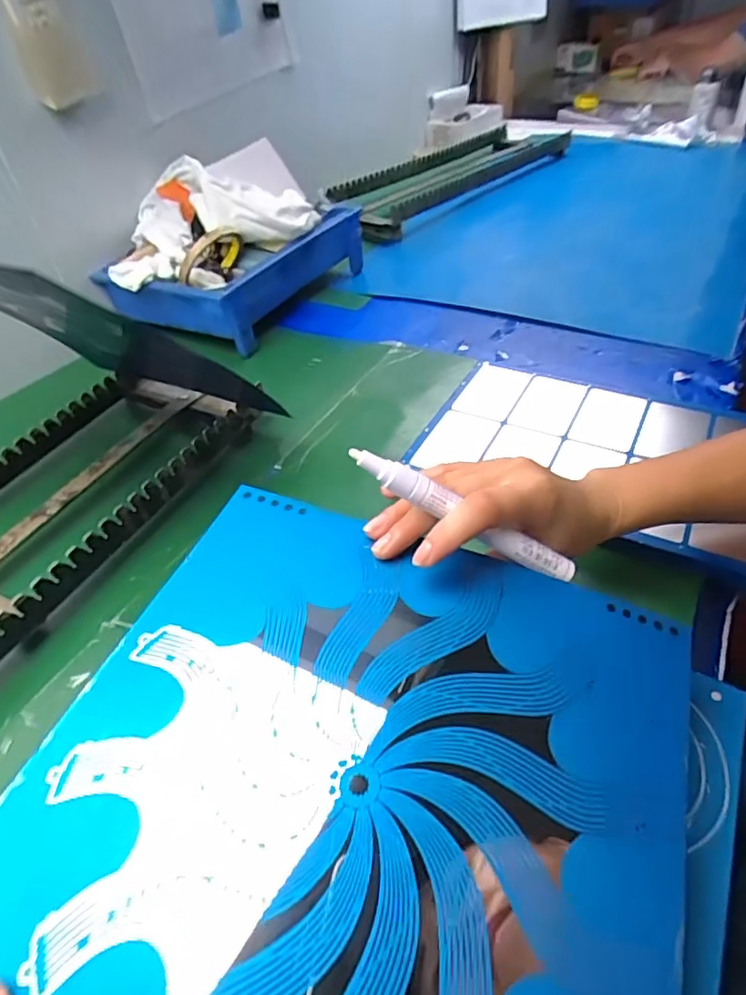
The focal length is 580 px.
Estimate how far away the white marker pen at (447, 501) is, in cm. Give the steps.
Opposite edges: (349, 448), (571, 580)
True size across the line of sight ≈ 13.0 cm
Apparent size = √((571 - 349)² + (580 - 448)²) = 258 px
Distance from the camera = focal length × true size / apparent size = 580 × 13.0 / 258 = 29.2 cm
